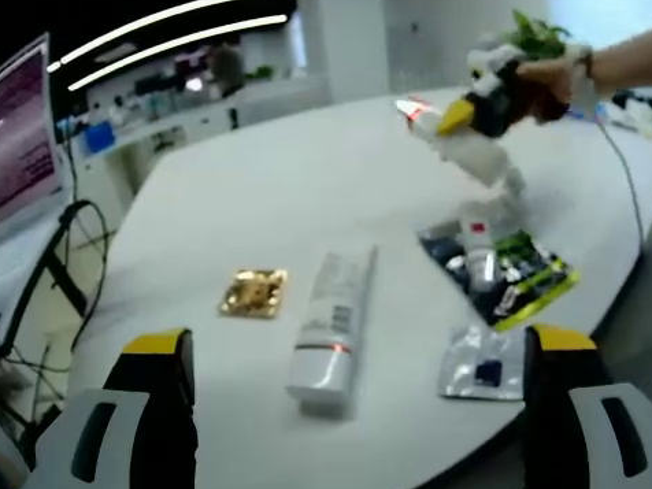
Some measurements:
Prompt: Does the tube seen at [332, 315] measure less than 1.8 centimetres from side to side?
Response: Nope.

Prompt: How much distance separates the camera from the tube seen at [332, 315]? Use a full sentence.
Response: The tube seen at [332, 315] lies at roughly 20.7 centimetres from the camera.

